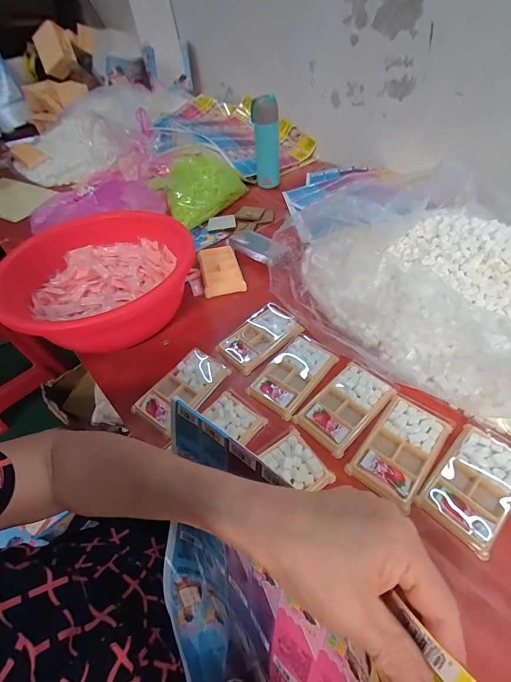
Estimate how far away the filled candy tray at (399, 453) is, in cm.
41.9
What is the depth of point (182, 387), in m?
0.486
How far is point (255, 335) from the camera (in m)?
0.540
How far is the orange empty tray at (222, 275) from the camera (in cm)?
68.3
